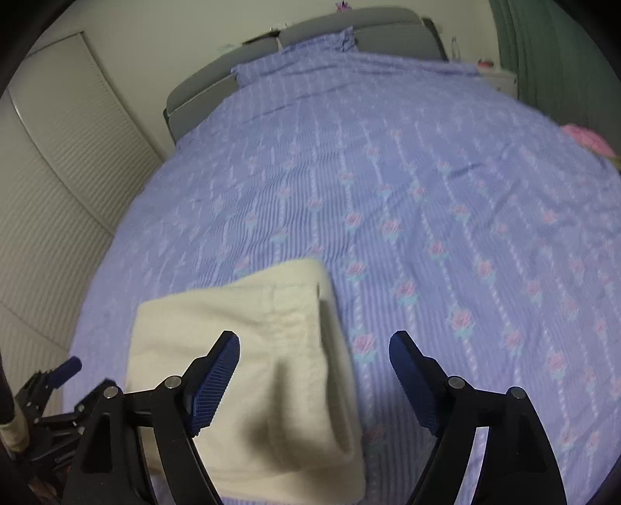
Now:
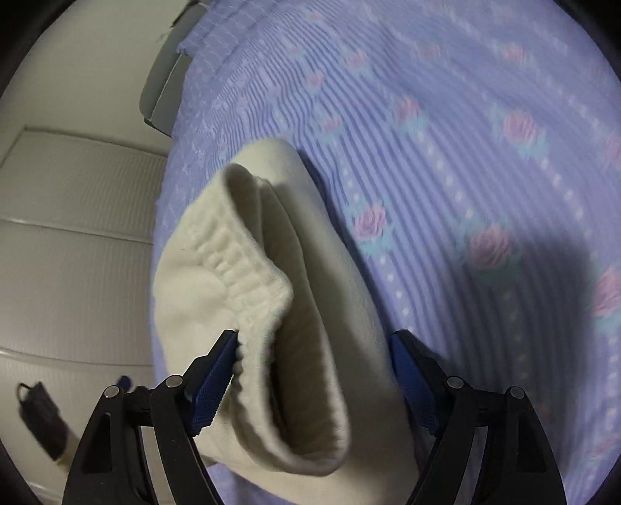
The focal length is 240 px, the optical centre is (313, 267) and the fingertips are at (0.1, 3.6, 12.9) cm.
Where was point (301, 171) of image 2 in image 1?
[330, 289]
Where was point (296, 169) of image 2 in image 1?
[327, 287]
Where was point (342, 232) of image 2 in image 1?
[345, 342]
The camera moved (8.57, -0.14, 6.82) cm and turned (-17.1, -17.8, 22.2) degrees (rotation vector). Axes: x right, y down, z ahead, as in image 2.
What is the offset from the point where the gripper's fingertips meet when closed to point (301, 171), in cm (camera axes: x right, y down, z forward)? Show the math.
In image 1: (330, 289)
Lens distortion: small
Corrected for the turn = (330, 289) rotated by (17.1, 17.8, -22.2) degrees = (402, 192)
Shift in x = 402 - 301 = 101 px
Pixels from centre = 402 - 313 = 89 px
Depth = (focal length * move right - pixels from centre * move ahead) / shift = (240 * 8.57 - 89 * 6.82) / 101 = (2056.8 - 606.98) / 101 = 1449.82 / 101 = 14.4 cm
Right of the camera ~ -0.8 cm
Down from the camera ~ -6.1 cm
Offset = (right, down, depth) - fingertips = (-0.8, -6.1, 14.4) - (0.1, 3.6, 12.9) = (-0.9, -9.7, 1.5) cm
Would closing now pinch that exact spot? no
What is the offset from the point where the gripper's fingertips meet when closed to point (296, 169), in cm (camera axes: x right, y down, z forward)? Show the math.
In image 1: (327, 287)
Lens distortion: small
Corrected for the turn = (327, 287) rotated by (17.1, 17.8, -22.2) degrees = (398, 192)
Shift in x = 398 - 296 = 102 px
Pixels from centre = 398 - 313 = 85 px
Depth = (focal length * move right - pixels from centre * move ahead) / shift = (240 * 8.57 - 85 * 6.82) / 102 = (2056.8 - 579.7) / 102 = 1477.1 / 102 = 14.5 cm
Right of the camera ~ -1.1 cm
Down from the camera ~ -6.3 cm
Offset = (right, down, depth) - fingertips = (-1.1, -6.3, 14.5) - (0.1, 3.6, 12.9) = (-1.2, -9.9, 1.6) cm
Would closing now pinch that exact spot? no
